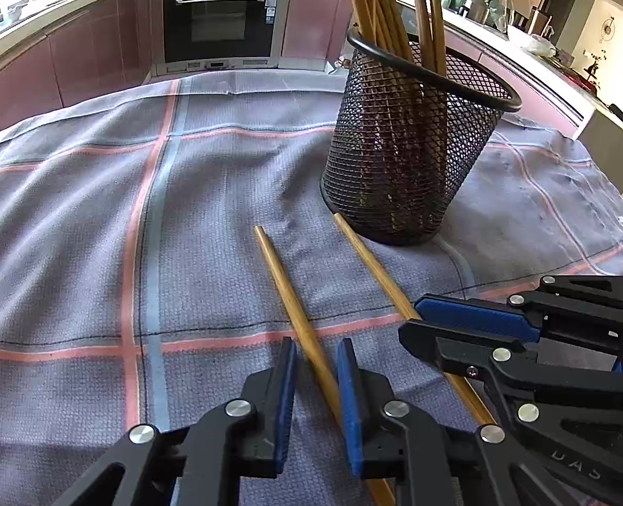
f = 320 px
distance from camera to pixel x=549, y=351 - 14.0 centimeters
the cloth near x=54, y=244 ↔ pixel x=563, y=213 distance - 39.6 centimeters
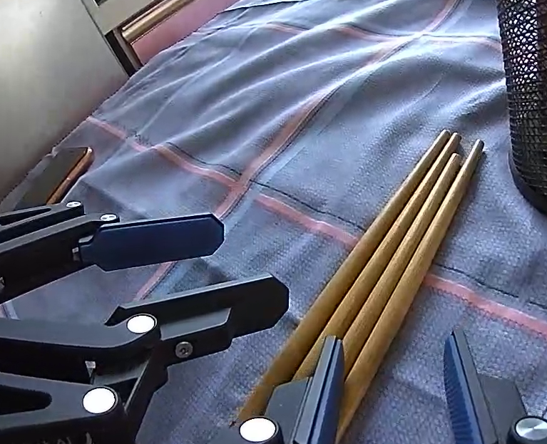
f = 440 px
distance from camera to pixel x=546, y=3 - 8.4 centimeters
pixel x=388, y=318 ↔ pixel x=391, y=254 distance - 2.6 centimeters
